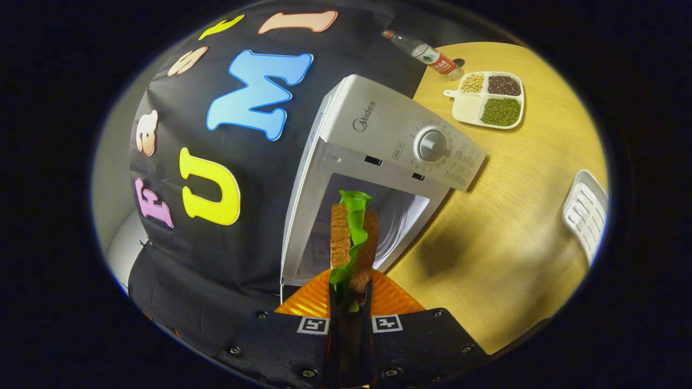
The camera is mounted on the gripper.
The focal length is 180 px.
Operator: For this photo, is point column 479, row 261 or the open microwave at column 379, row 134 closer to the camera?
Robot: the open microwave at column 379, row 134
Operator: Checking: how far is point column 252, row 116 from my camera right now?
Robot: about 15.4 in
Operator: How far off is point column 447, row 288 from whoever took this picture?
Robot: about 8.9 in
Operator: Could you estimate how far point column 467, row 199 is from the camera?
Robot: about 9.6 in
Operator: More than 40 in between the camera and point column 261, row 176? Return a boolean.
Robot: false
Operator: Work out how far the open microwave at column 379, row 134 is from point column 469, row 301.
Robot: about 12.0 in
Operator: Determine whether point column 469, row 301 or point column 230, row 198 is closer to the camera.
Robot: point column 469, row 301
